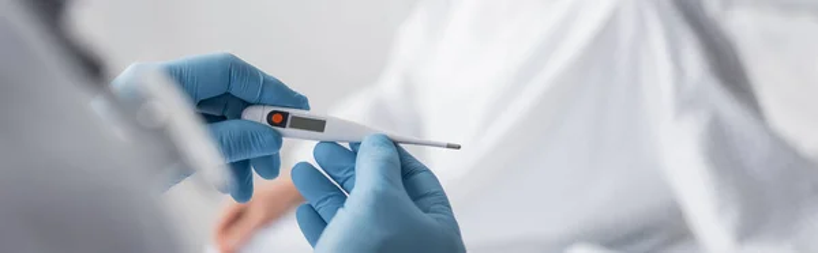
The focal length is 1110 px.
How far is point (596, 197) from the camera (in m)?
0.727
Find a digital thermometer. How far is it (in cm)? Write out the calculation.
Location: (323, 125)
Edge pixels: (241, 114), (460, 147)
Size in pixels = sqrt((460 - 241)^2 + (147 - 114)^2) = 221 px
Actual size ≈ 12.3 cm
Distance from the camera = focal length * actual size / size in pixels = 1110 * 12.3 / 221 = 61.8 cm
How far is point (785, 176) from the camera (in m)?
0.682
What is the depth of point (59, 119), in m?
0.341
